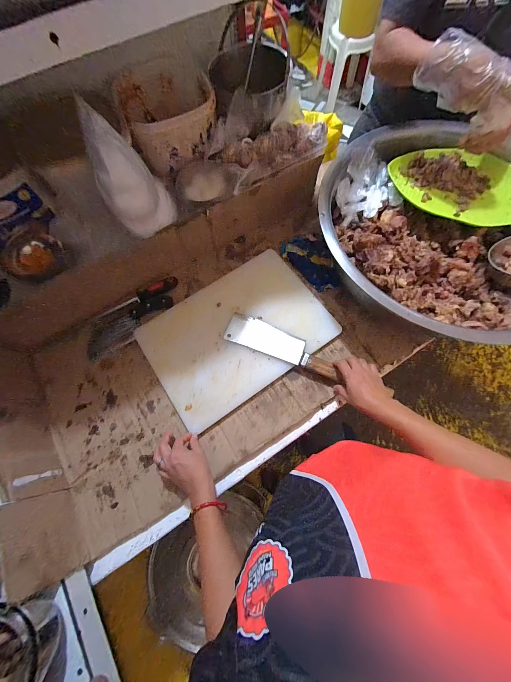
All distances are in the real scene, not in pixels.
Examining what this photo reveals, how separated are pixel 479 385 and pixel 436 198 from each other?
3.940 feet

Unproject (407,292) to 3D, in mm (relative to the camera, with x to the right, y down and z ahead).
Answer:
(341, -109, 579)

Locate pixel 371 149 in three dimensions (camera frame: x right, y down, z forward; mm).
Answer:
(306, -509, 681)

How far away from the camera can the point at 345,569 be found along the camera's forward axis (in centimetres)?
21.2

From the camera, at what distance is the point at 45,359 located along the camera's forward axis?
20.68 inches

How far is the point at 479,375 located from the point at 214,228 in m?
1.58

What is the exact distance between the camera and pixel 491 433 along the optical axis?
128.7 centimetres

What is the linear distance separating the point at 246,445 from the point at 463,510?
0.42 metres

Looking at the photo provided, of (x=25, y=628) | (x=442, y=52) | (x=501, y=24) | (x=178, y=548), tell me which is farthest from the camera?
(x=178, y=548)

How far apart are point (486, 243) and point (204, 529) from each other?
0.89 metres

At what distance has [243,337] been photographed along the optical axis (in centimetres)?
63.9

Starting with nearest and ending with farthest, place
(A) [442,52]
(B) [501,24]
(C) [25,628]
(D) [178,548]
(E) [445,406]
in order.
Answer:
(C) [25,628] → (A) [442,52] → (B) [501,24] → (D) [178,548] → (E) [445,406]

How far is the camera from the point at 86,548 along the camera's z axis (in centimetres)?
51.9

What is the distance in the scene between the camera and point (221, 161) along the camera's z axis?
661 millimetres

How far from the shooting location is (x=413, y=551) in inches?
7.67

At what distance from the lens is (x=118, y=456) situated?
58.3 centimetres

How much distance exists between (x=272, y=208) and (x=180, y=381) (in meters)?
0.53

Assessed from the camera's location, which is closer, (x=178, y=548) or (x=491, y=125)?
(x=491, y=125)

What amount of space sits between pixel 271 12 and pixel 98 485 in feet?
7.63

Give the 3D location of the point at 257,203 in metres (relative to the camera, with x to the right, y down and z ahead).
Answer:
(0.006, -0.379, 0.711)

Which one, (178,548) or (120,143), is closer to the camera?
(120,143)

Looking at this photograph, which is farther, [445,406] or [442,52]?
[445,406]

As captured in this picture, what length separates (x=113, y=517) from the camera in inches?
21.44
